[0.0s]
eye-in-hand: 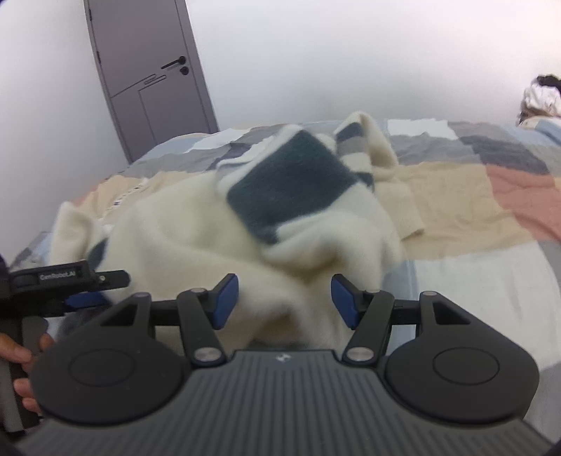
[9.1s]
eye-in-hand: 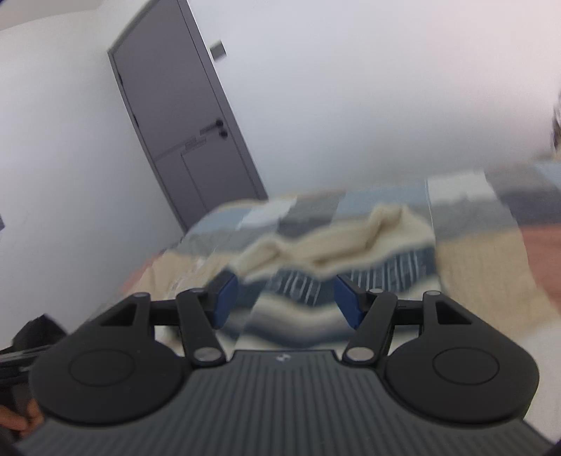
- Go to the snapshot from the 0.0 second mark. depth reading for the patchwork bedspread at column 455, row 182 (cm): 45.0
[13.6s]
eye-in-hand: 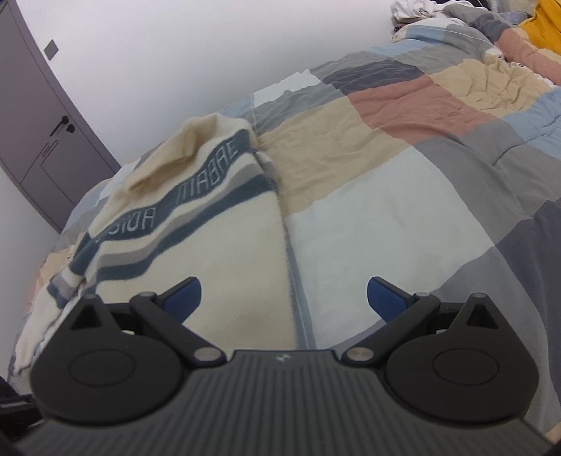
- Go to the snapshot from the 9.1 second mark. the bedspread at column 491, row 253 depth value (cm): 38.1
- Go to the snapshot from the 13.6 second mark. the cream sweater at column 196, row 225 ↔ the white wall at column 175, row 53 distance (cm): 115.5
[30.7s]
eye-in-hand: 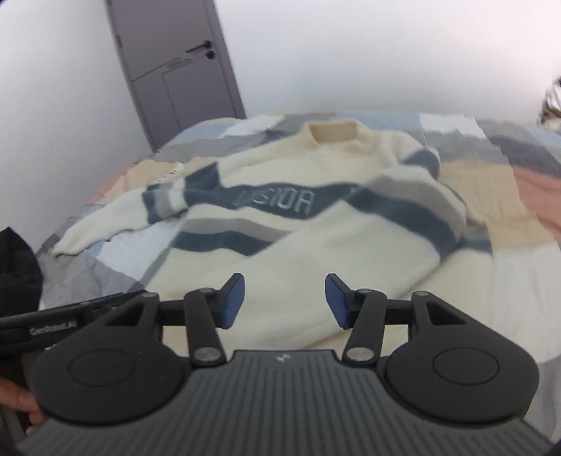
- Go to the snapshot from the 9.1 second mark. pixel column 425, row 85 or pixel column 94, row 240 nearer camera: pixel column 425, row 85
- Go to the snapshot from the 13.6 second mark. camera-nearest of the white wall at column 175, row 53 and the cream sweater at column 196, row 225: cream sweater
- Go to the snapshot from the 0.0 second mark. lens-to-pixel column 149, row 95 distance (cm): 159.7
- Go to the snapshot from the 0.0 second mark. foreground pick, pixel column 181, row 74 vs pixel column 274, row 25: pixel column 274, row 25
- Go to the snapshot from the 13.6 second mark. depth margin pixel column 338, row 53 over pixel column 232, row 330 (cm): 88.1
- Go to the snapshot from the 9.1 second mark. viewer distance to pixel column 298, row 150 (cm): 145.6
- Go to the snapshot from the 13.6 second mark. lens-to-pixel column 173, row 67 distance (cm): 108.4
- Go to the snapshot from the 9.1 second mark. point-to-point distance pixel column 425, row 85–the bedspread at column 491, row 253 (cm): 95.4
